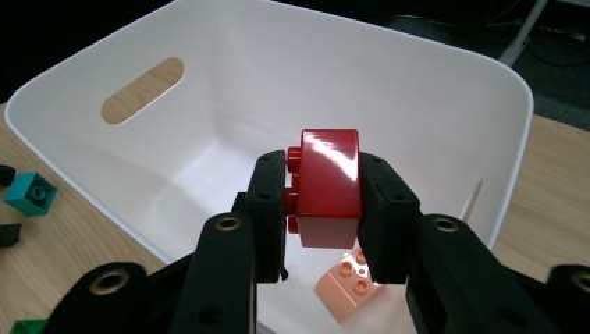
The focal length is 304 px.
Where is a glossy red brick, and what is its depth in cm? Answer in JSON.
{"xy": [325, 188], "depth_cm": 9.4}
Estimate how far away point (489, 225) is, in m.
0.114
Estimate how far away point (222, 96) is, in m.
0.318
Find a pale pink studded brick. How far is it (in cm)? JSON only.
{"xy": [344, 287], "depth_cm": 22.3}
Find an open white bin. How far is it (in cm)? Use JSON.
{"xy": [487, 105], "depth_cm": 17.6}
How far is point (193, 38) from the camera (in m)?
0.266
